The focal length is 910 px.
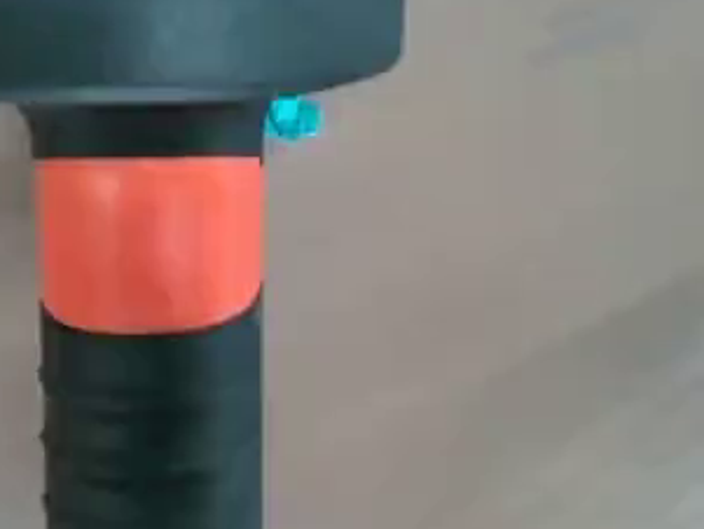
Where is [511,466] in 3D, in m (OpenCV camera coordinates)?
(0.058, 0.075, 0.337)

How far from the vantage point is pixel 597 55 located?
319mm

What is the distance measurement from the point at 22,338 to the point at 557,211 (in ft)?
0.602

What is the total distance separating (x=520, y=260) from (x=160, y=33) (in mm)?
256

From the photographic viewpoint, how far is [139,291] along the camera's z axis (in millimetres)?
90

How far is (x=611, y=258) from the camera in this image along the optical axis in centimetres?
33.8

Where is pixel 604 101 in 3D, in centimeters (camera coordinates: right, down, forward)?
(8.3, -5.4, 32.3)

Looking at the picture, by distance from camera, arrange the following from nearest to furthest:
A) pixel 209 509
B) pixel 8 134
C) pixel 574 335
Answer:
pixel 209 509 < pixel 8 134 < pixel 574 335

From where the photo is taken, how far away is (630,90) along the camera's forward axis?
32.7 centimetres

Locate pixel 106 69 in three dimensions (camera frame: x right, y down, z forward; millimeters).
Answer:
(-21, -16, 76)

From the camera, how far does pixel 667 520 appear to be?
376 mm

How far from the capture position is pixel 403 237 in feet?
0.983

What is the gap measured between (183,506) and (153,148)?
38 mm

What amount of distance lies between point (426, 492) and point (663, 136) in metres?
0.149

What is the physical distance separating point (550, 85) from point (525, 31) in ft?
0.066

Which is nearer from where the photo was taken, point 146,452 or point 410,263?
point 146,452

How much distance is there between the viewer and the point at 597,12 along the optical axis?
1.035 ft

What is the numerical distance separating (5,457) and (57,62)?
0.210 metres

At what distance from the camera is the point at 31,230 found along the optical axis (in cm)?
24.8

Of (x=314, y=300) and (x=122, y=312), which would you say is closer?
(x=122, y=312)

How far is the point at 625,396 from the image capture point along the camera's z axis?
353 millimetres

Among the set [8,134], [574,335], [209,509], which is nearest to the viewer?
[209,509]

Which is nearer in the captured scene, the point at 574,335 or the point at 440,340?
the point at 440,340
